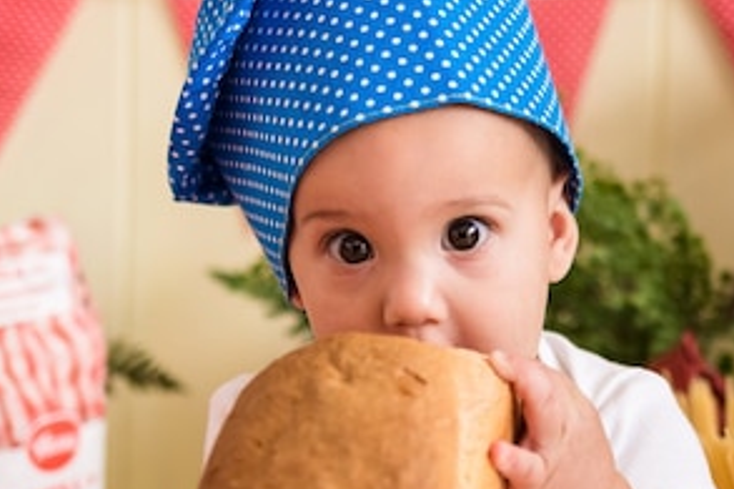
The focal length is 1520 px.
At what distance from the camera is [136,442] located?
1797 millimetres

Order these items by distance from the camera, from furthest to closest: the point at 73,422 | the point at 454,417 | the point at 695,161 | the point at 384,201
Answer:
the point at 695,161, the point at 73,422, the point at 384,201, the point at 454,417

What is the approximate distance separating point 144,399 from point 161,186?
0.25m

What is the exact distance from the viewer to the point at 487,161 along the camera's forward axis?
85 cm

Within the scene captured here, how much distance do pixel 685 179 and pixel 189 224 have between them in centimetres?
57

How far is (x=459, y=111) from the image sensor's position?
846mm

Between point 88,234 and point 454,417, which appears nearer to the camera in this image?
point 454,417

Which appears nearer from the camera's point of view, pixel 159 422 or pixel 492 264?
pixel 492 264

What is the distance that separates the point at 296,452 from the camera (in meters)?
0.65

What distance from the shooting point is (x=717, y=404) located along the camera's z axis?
1.17m

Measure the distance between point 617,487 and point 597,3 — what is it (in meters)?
1.00

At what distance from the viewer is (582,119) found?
169 centimetres

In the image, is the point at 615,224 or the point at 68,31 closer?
the point at 615,224

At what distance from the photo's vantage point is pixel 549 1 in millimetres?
1666

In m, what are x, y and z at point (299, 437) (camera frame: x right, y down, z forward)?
(-0.03, 0.08, 0.65)

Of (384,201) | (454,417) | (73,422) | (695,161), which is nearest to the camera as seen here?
(454,417)

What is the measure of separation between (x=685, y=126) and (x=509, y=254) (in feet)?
2.85

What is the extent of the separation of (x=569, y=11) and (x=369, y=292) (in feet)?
2.93

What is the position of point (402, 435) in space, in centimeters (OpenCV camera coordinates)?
(1, 8, 64)

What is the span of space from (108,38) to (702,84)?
2.22ft

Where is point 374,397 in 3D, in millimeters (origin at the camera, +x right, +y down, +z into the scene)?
(3, 66, 656)

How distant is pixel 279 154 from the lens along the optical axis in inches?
34.6

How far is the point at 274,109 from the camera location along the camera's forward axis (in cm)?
88
